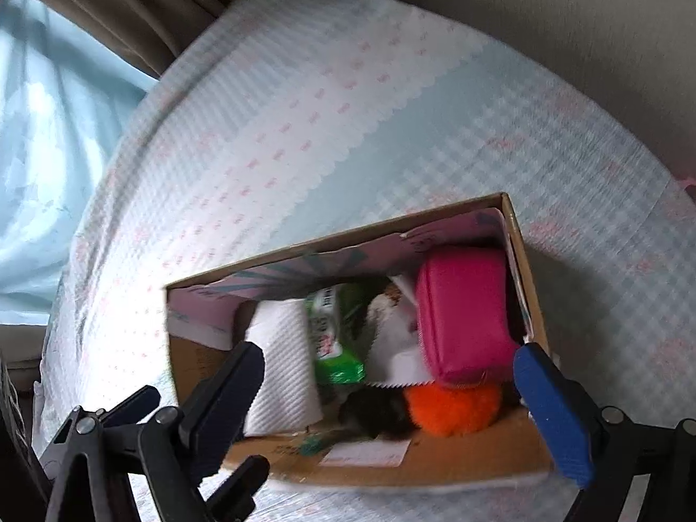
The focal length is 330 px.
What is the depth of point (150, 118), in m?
0.45
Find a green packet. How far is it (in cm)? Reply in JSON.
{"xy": [336, 307], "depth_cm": 23.8}
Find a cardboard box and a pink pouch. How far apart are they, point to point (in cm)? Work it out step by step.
Cardboard box: at (510, 448), depth: about 16.1 cm
Pink pouch: at (469, 345), depth: about 17.9 cm
Offset across the image: about 6.9 cm
Depth offset = 17.9 - 16.1 = 1.8 cm
Total distance = sqrt(offset across the image^2 + depth offset^2) = sqrt(6.9^2 + 1.8^2) = 7.1 cm
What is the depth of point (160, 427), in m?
0.06
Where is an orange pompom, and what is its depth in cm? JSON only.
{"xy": [445, 412], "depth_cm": 18.9}
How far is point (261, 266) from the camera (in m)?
0.22
